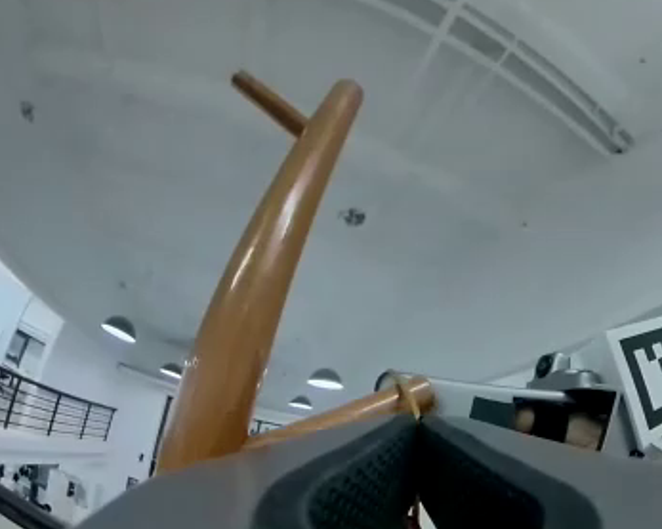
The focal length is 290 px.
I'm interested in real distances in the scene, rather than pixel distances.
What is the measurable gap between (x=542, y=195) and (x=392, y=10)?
211.1 centimetres

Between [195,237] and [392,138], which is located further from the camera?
[195,237]

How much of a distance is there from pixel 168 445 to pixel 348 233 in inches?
133.76

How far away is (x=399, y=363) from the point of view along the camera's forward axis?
448.7 centimetres

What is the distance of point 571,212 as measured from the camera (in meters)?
1.886

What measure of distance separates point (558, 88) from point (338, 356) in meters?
5.776

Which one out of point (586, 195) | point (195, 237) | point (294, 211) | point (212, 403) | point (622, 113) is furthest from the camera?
point (195, 237)

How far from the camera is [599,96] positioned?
4.011ft

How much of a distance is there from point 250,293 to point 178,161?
3.562 metres

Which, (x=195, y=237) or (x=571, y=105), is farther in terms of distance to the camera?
(x=195, y=237)

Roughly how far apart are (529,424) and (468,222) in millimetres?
3095

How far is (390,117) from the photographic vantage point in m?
2.190

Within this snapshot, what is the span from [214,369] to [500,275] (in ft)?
10.201

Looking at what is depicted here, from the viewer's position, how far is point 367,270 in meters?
3.931

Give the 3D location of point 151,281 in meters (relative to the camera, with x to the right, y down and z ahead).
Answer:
(-3.307, 0.289, 5.181)

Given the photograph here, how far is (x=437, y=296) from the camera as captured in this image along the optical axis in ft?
12.445

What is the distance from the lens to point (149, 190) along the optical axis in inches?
137.39

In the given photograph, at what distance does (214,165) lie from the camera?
3026 mm

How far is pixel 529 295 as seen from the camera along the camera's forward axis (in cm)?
220.4

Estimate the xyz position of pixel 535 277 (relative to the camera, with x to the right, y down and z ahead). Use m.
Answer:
(1.834, 0.115, 2.179)

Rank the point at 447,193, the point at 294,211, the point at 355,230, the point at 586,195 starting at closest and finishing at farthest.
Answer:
the point at 294,211, the point at 586,195, the point at 447,193, the point at 355,230

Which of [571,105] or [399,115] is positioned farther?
[399,115]

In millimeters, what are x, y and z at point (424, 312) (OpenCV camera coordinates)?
(1351, 709, 4032)
